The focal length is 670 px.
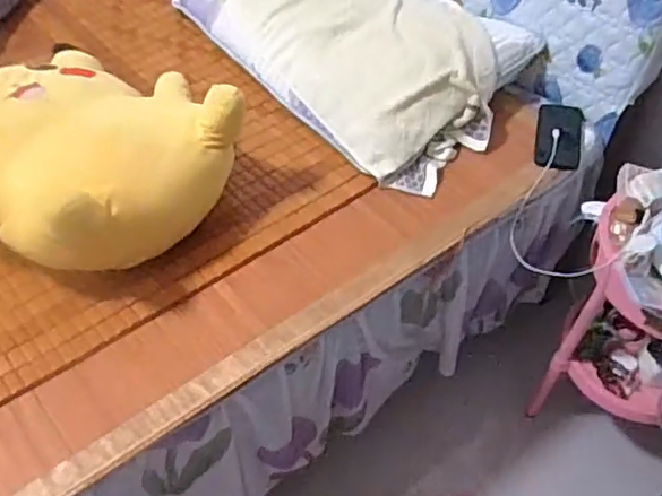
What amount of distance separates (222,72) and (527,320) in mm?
844

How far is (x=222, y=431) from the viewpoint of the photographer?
91.5 centimetres

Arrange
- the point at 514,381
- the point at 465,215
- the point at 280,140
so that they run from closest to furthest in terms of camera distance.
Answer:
the point at 465,215 < the point at 280,140 < the point at 514,381

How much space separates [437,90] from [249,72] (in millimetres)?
375

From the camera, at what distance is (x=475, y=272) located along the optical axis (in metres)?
1.125

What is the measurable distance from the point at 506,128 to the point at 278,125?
40.8cm

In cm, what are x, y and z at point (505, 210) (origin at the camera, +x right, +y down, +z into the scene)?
(28.0, -5.9, 107.1)

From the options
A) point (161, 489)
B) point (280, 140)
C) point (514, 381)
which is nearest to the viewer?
point (161, 489)

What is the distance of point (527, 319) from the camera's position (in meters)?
1.499

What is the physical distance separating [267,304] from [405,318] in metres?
0.221

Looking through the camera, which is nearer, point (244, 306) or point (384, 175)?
point (244, 306)

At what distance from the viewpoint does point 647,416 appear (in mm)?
1149

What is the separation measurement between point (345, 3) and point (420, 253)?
54.0 centimetres

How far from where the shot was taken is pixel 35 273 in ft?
3.355

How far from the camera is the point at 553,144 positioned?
1.151 m

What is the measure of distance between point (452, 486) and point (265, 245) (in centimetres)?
96.3

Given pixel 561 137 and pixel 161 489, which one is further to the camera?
pixel 561 137

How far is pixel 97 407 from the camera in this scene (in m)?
0.867

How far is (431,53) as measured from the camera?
116.5 cm

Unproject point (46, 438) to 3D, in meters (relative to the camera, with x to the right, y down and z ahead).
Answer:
(-0.356, 0.241, 0.839)

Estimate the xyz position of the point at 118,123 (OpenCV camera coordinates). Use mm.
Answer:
(-308, -179, 1000)

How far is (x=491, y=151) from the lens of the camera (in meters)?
1.157
